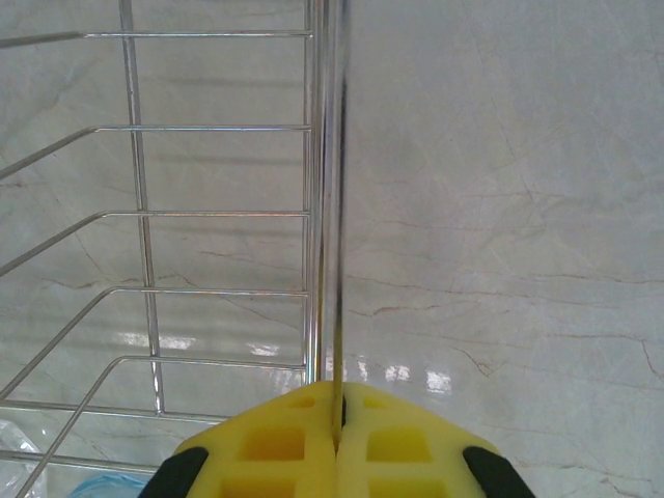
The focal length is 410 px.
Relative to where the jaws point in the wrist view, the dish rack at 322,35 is eight centimetres up.
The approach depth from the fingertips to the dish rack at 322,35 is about eleven centimetres.
